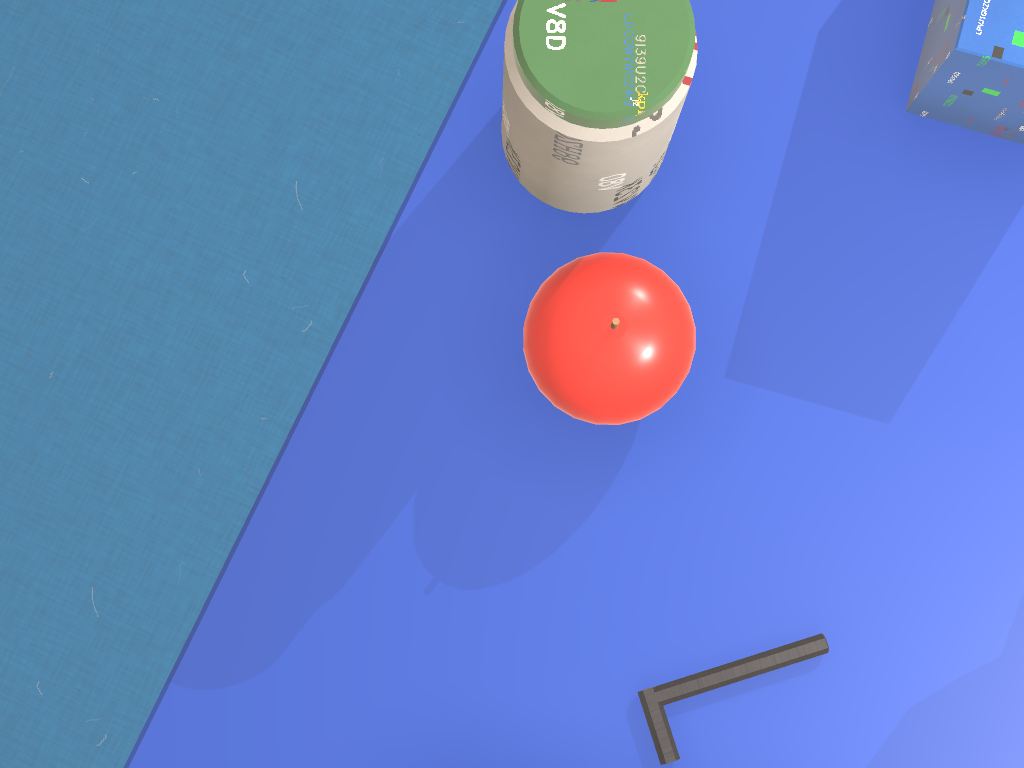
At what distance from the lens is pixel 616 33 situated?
649mm

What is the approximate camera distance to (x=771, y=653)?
2.467 ft

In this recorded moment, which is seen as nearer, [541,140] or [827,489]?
[541,140]

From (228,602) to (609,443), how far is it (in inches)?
6.14

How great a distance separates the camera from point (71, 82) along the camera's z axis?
1.598 meters

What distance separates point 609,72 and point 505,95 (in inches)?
2.53

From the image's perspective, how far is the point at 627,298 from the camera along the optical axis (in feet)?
2.351

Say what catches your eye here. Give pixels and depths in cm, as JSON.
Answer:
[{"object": "jar", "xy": [593, 96], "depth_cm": 64.6}]

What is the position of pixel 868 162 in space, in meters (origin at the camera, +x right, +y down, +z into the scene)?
(0.139, -0.086, 0.783)

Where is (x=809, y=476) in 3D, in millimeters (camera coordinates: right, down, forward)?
(113, 35, 767)

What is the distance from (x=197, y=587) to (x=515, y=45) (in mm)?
966

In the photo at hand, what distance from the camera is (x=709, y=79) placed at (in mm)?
787

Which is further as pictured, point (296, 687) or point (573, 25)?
point (296, 687)

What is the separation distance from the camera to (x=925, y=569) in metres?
0.763

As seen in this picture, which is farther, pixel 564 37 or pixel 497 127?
pixel 497 127

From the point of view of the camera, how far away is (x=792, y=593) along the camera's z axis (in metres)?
0.761

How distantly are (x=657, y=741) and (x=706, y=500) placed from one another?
9.2cm

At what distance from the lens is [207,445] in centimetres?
156.1
